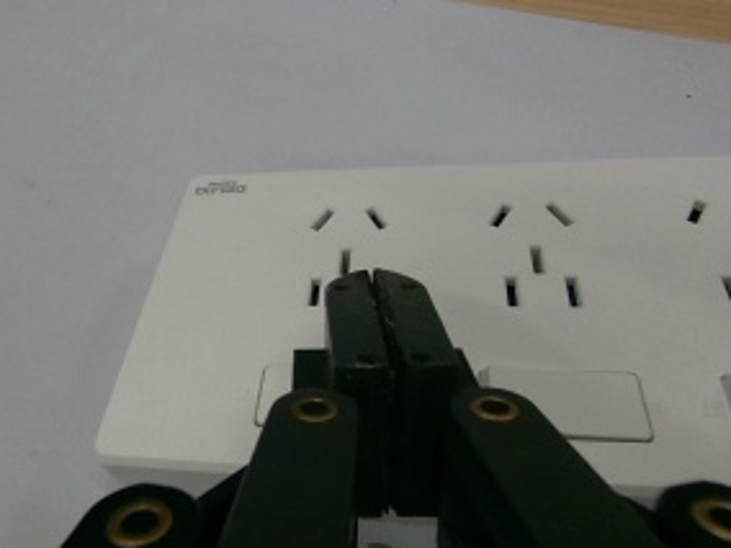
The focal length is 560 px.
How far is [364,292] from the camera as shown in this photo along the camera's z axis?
10.1 centimetres

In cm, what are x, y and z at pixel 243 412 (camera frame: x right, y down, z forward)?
(-2.5, 2.8, 11.1)

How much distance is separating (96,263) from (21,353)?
3.6 cm

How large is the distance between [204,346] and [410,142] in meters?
0.11

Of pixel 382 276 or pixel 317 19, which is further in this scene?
pixel 317 19

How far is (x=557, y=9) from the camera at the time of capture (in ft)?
0.94

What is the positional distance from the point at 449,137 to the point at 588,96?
5.3 cm

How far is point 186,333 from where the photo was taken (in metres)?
0.12

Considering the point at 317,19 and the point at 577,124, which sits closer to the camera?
the point at 577,124

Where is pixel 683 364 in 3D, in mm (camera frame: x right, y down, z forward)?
(60, 17, 110)

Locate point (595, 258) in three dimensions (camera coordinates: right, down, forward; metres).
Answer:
(0.051, -0.003, 0.128)

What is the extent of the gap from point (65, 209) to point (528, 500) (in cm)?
18.9

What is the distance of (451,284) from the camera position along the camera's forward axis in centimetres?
12.7

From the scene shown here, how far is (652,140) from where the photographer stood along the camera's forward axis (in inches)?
7.43

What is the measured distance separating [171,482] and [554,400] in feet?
0.26

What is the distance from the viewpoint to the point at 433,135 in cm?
20.0

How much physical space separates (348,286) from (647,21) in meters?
0.24

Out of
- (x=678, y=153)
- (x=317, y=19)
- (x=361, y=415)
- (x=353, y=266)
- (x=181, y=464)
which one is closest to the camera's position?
(x=361, y=415)

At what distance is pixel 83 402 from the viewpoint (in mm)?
142

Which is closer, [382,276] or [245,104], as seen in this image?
[382,276]

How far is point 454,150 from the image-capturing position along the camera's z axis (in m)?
0.19

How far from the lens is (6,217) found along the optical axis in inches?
7.56

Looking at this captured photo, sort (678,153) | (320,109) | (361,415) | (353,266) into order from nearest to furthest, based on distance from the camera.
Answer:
(361,415) < (353,266) < (678,153) < (320,109)
